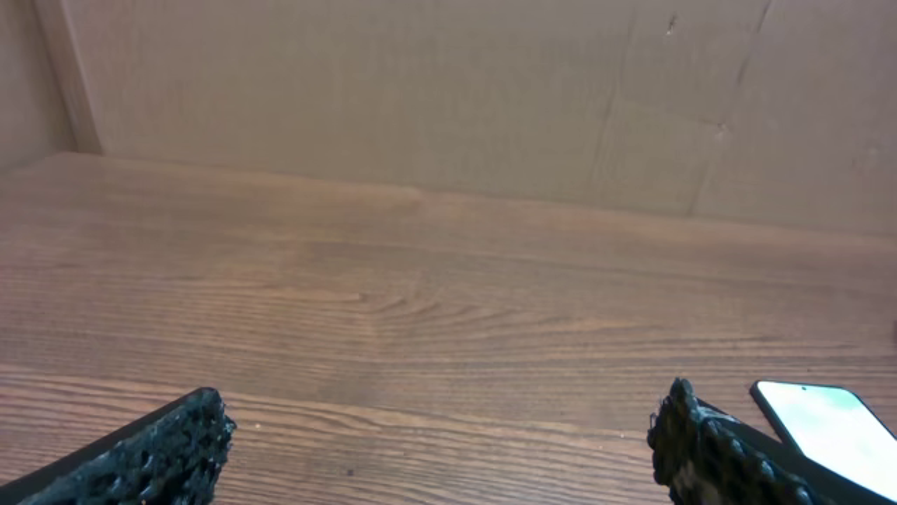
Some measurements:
1. Estimate the camera's range to the phone at <834, 429>. (in inches) Format: JSON
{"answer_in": 12.1}
2. Compared with the jaws, is the phone at <834, 429> on the left or the right? Format: JSON
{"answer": "right"}
3. How much higher or lower than the tool line is the phone at <834, 429>, as seen by the wrist camera (inches)? Format: JSON Use signs: + is down.
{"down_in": 6.7}
